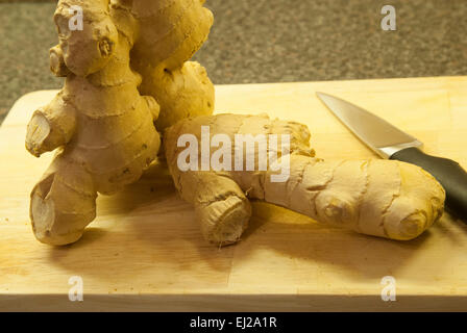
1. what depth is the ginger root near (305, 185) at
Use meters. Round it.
0.42 m from the camera.
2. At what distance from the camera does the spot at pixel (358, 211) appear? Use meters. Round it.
Estimated at 0.41 m.
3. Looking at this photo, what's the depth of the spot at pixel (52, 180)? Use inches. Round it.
About 17 in.
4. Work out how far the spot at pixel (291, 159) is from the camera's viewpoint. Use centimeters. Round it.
I'd estimate 43 cm.
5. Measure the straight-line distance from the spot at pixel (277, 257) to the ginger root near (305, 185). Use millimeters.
Estimated: 36 mm.
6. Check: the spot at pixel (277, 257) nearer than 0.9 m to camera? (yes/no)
yes
